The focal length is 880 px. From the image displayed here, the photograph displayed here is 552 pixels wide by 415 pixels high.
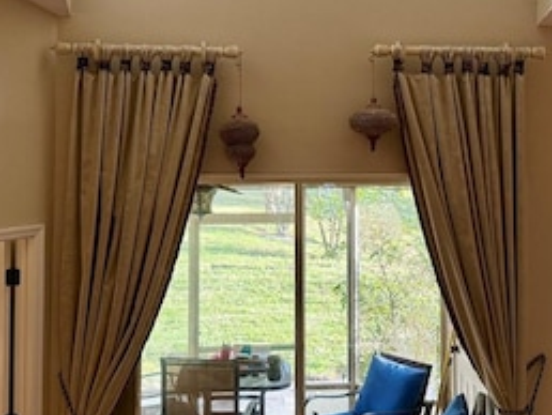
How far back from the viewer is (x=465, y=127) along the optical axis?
480 centimetres

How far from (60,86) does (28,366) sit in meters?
1.44

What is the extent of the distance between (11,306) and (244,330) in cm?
127

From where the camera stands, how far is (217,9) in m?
4.71

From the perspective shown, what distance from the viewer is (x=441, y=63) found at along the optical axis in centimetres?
477

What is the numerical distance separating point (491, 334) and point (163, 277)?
5.89ft

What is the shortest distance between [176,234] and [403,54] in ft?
5.11

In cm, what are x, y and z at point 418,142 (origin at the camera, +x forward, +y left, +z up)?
(476, -77, 36)

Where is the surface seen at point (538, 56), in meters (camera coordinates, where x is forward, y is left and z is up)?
(4.81, -1.45, 0.84)

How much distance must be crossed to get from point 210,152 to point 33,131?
36.9 inches

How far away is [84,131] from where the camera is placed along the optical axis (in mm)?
4552

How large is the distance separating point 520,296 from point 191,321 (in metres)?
1.83

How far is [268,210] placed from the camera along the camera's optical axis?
16.3ft

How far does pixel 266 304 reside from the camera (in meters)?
5.05

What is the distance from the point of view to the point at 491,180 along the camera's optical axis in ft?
15.8

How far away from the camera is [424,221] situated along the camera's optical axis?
15.8 feet

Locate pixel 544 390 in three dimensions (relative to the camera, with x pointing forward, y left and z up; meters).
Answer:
(5.08, -1.50, -1.01)

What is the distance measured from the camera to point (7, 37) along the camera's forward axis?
441 cm
